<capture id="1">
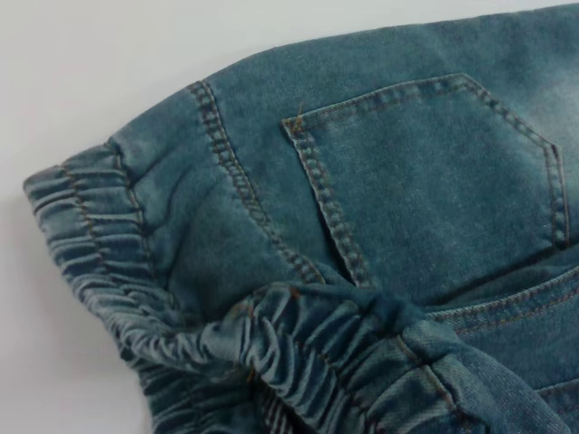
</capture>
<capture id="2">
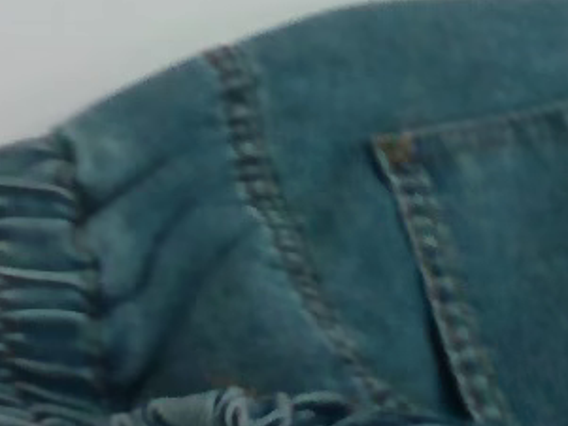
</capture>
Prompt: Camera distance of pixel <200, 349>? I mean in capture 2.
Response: 11.0 inches

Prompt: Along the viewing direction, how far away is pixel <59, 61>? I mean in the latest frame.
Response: 13.4 inches

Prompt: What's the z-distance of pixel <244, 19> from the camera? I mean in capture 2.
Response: 14.2 inches

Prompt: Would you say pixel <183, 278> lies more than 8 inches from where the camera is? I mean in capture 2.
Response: yes

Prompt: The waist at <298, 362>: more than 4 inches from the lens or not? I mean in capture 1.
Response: yes

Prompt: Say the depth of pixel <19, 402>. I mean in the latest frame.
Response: 10.4 inches

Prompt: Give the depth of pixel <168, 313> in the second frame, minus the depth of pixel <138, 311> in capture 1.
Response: 1.9 inches

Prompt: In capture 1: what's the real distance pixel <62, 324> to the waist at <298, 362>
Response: 4.2 inches

